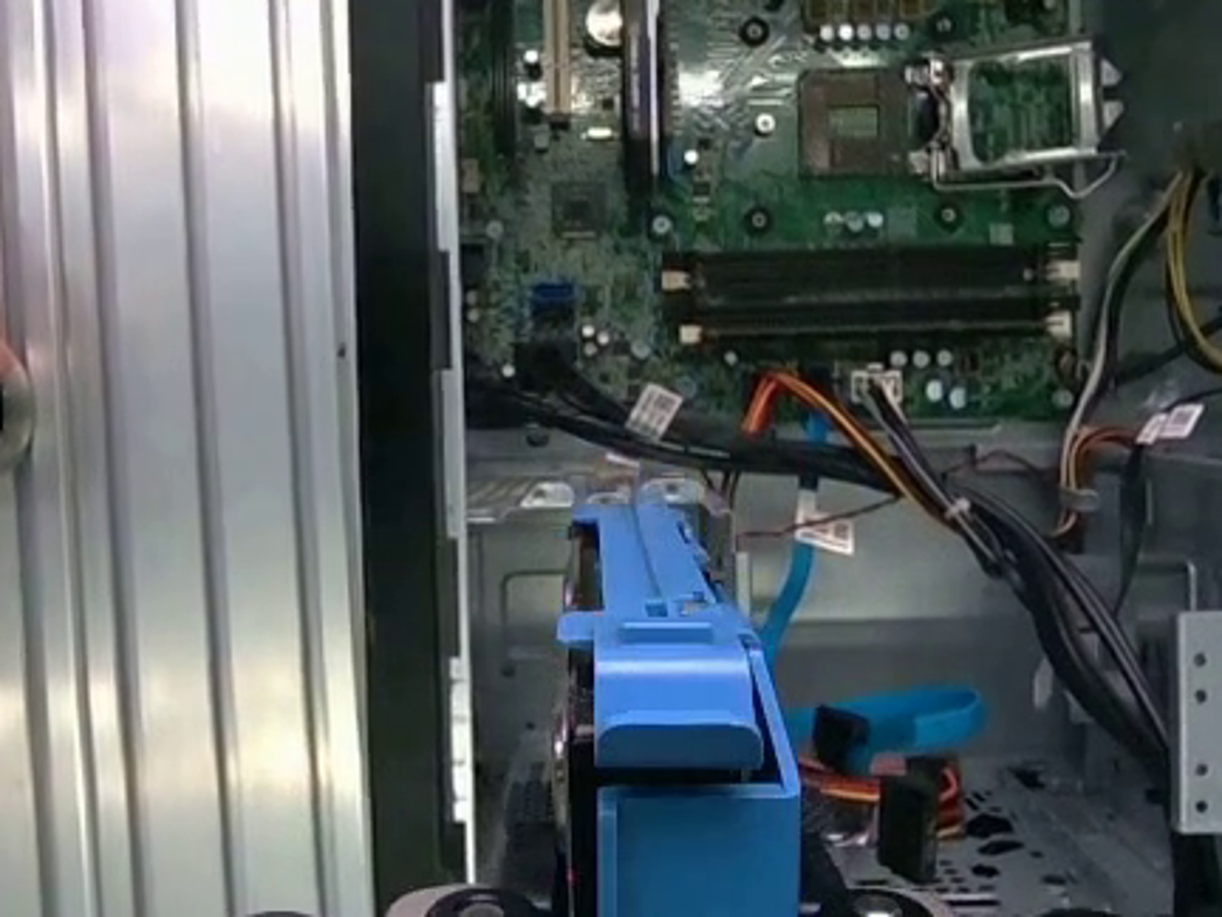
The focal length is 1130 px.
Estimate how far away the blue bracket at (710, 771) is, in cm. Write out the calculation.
True size ≈ 2.1 cm
Edges: (604, 782), (792, 764)
Apparent size = √((792 − 604)² + (782 − 764)²) = 189 px
Distance = focal length × true size / apparent size = 1130 × 2.1 / 189 = 12.6 cm
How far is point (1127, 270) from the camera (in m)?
0.435
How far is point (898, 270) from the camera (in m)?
0.435
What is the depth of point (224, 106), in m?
0.470
